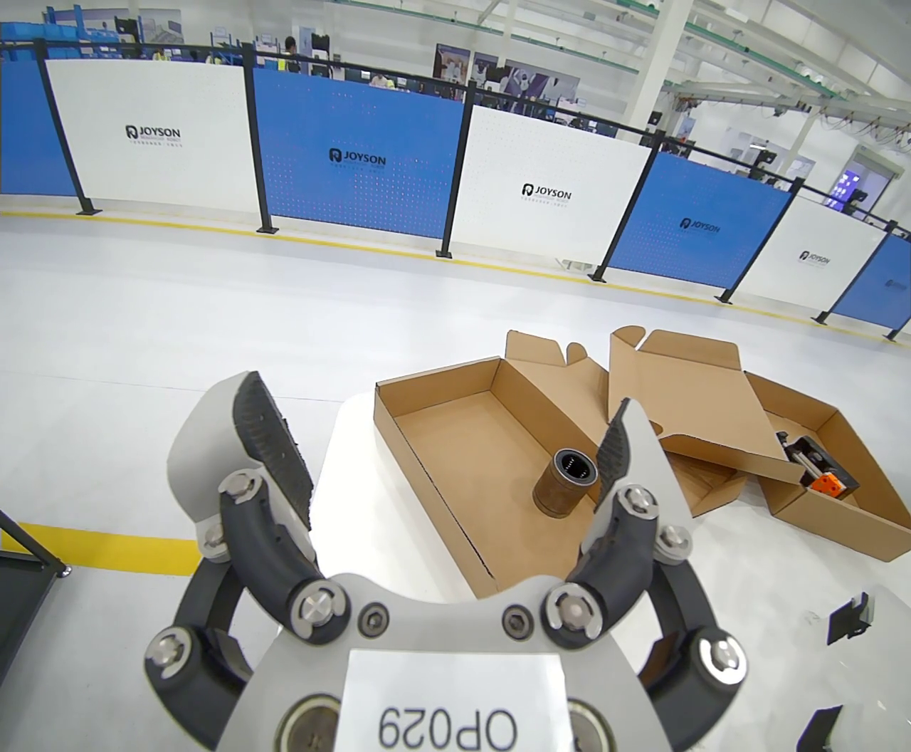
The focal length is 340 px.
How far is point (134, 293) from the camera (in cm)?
166.1
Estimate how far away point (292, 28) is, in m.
6.236
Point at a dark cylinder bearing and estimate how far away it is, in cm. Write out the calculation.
Location: (571, 473)
Edge pixels: (541, 510), (585, 455)
Span in the image = √((585 - 541)² + (510 - 455)²) = 70 px
Physical span ≈ 8.4 cm
Depth = focal length · physical span / span in the image = 340 · 8.4 / 70 = 40.8 cm
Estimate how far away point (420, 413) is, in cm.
48.7
